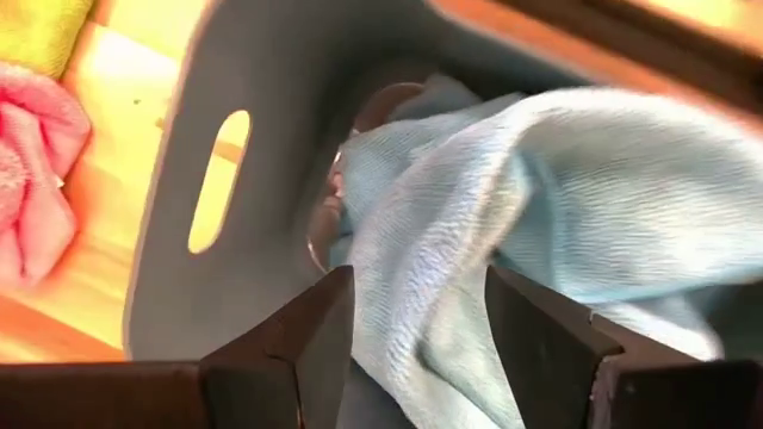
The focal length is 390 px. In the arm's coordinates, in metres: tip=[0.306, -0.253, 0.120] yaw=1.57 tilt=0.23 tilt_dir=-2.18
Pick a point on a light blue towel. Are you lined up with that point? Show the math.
Light blue towel: pixel (594, 180)
Where the gripper would land: (432, 257)
Offset right in the picture ≈ 0.054 m
Offset up in the picture ≈ 0.023 m
Picture right, in the arm's axes = (cos(yaw), sin(yaw)) = (cos(1.57), sin(1.57)) = (0.001, 1.000)
Picture up, in the arm's axes = (-sin(yaw), cos(yaw)) = (-1.000, 0.001)
Move = offset right × picture right + offset up × picture up = 0.054 × (0.001, 1.000) + 0.023 × (-1.000, 0.001) = (-0.023, 0.054) m
Goal = tip + move = (0.306, -0.253) + (-0.023, 0.054) = (0.283, -0.199) m
Length of the move = √((-0.023)² + 0.054²) = 0.059 m
Lined up (within 0.02 m)? 0.059 ≥ 0.02, so no
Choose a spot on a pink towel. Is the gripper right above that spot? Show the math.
Pink towel: pixel (43, 119)
Where the gripper would land: (432, 257)
Offset right in the picture ≈ -0.253 m
Offset up in the picture ≈ 0.046 m
Picture right, in the arm's axes = (cos(yaw), sin(yaw)) = (cos(1.57), sin(1.57)) = (0.001, 1.000)
Picture up, in the arm's axes = (-sin(yaw), cos(yaw)) = (-1.000, 0.001)
Move = offset right × picture right + offset up × picture up = -0.253 × (0.001, 1.000) + 0.046 × (-1.000, 0.001) = (-0.046, -0.253) m
Goal = tip + move = (0.306, -0.253) + (-0.046, -0.253) = (0.260, -0.506) m
Length of the move = √((-0.046)² + (-0.253)²) = 0.257 m
Lined up (within 0.02 m)? 0.257 ≥ 0.02, so no
